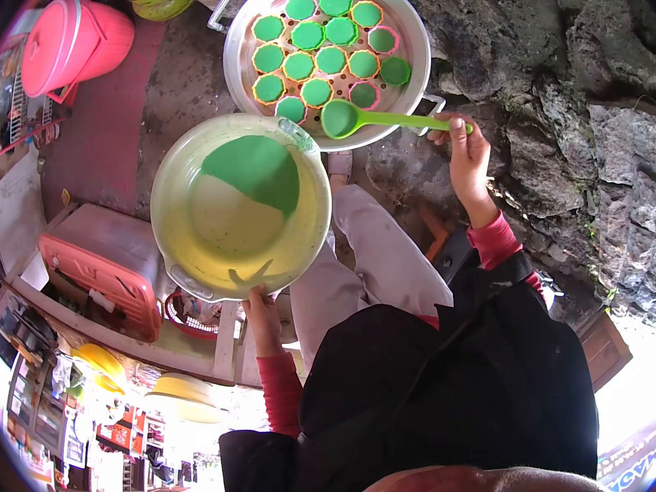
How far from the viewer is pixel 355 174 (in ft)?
3.388

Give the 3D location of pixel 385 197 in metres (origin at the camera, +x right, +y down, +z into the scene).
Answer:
(0.261, -0.222, 1.118)

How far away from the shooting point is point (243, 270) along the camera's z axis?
0.468 meters

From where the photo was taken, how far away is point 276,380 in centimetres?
37.6

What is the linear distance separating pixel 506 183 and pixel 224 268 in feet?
3.069

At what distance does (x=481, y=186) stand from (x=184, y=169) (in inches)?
18.86

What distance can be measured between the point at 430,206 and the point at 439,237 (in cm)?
23.2

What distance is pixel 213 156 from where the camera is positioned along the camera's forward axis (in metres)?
0.437

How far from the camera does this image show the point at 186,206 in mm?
433

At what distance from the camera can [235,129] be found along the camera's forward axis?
0.387 m

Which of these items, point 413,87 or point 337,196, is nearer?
point 413,87

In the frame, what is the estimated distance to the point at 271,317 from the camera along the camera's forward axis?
41.0 centimetres

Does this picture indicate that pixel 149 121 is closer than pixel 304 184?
No

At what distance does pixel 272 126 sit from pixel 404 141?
740 millimetres

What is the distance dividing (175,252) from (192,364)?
529 millimetres

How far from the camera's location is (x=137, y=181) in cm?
87.1

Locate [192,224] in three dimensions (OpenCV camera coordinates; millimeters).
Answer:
(-269, -40, 450)

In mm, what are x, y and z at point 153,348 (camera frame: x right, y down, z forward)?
(-575, 338, 634)

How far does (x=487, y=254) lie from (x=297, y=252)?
32.9cm

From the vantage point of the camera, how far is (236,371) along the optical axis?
89.1 cm
